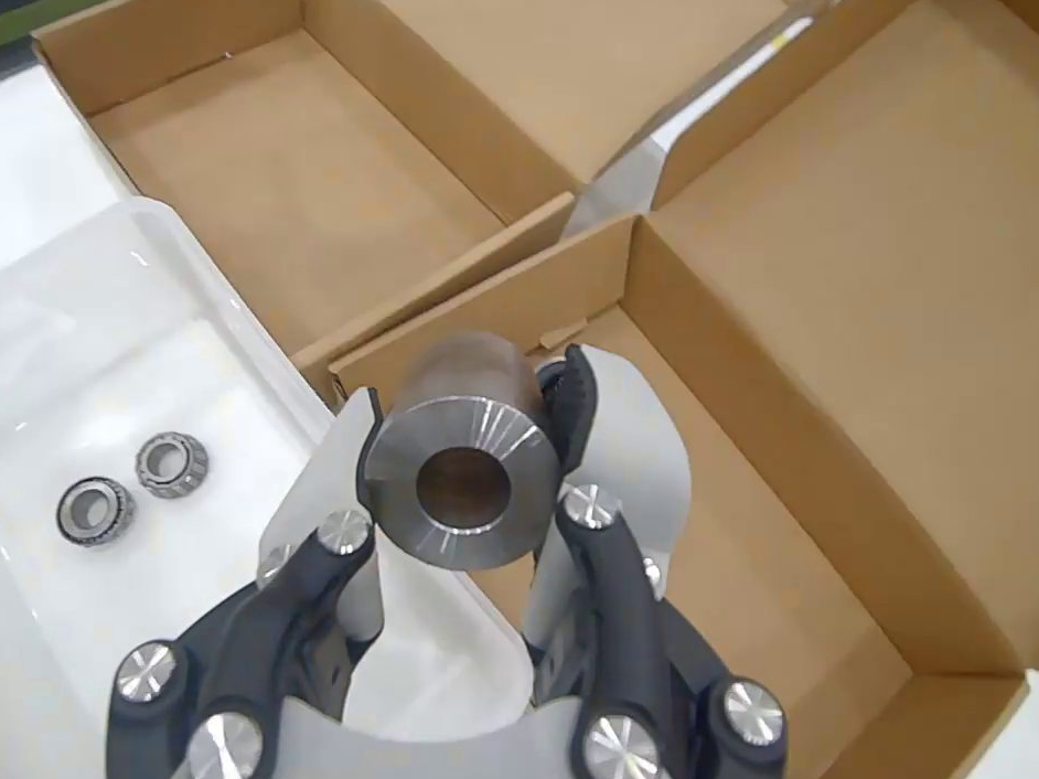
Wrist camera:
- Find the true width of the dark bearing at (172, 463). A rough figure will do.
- About 4 cm, judging by the image.
